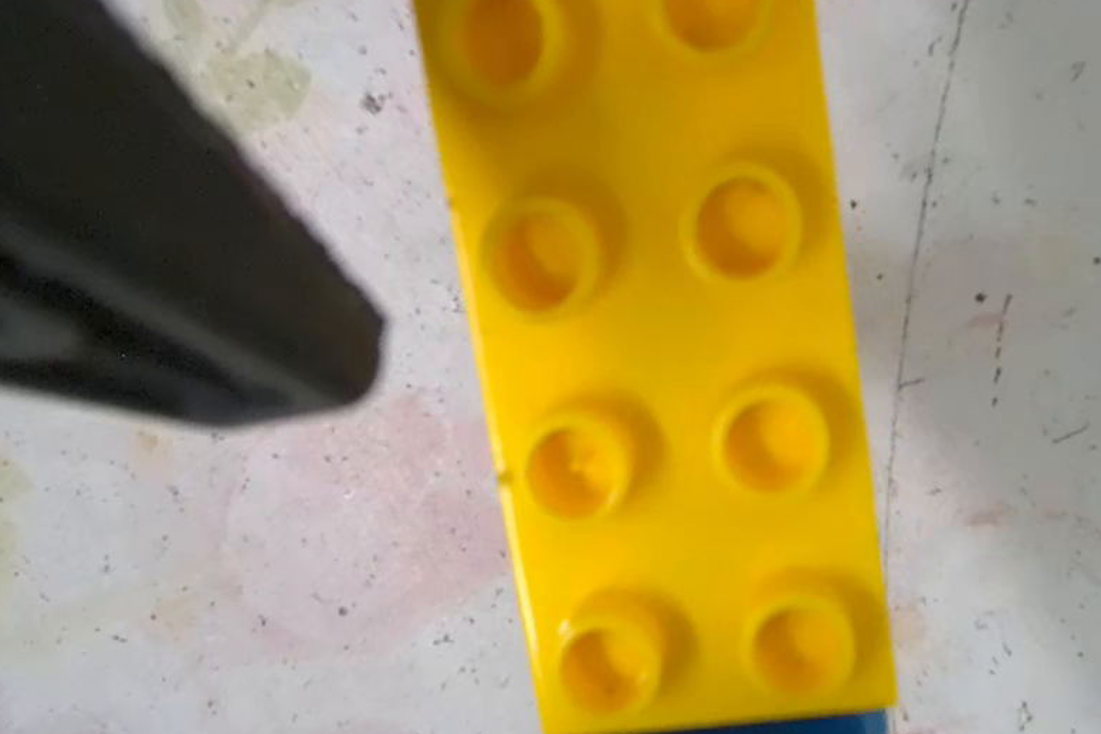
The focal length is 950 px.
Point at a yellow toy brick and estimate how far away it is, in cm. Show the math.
Location: (616, 39)
Endpoints: (476, 342), (847, 293)
Apparent span = √((847 - 476)² + (342 - 293)²) = 374 px
Real span ≈ 3.0 cm
Distance = focal length · real span / apparent span = 950 · 3.0 / 374 = 7.6 cm
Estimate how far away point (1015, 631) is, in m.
0.20
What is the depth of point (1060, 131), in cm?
18.6
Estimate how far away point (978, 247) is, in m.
0.19
